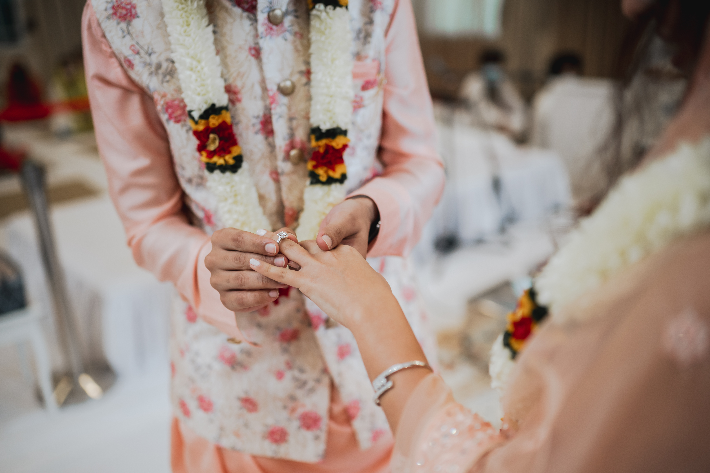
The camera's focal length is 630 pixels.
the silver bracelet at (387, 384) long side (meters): 0.062
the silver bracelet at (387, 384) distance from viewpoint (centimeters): 62.9
